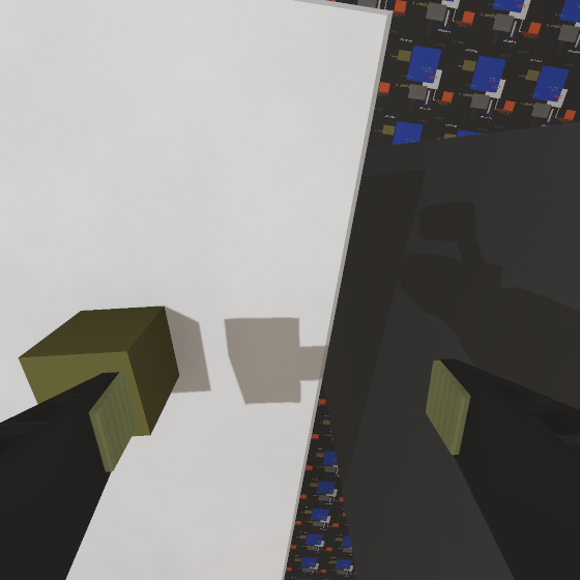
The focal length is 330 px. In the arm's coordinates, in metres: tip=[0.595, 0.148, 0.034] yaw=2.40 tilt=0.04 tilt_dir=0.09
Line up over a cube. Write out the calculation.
Cube: at (109, 350)
Going straight down, the gripper lands at: (283, 309)
Offset right in the image ≈ -0.055 m
Offset up in the image ≈ 0.002 m
Image right, in the arm's axes = (cos(yaw), sin(yaw)) = (cos(2.40), sin(2.40)) = (-0.737, 0.675)
Image up, in the arm's axes = (-sin(yaw), cos(yaw)) = (-0.675, -0.737)
Move = offset right × image right + offset up × image up = -0.055 × (-0.737, 0.675) + 0.002 × (-0.675, -0.737) = (0.039, -0.039) m
Goal = tip + move = (0.595, 0.148) + (0.039, -0.039) = (0.634, 0.109) m
Distance to move = √(0.039² + (-0.039)²) = 0.055 m
Lined up before moving (within 0.02 m)? 0.055 ≥ 0.02, so no
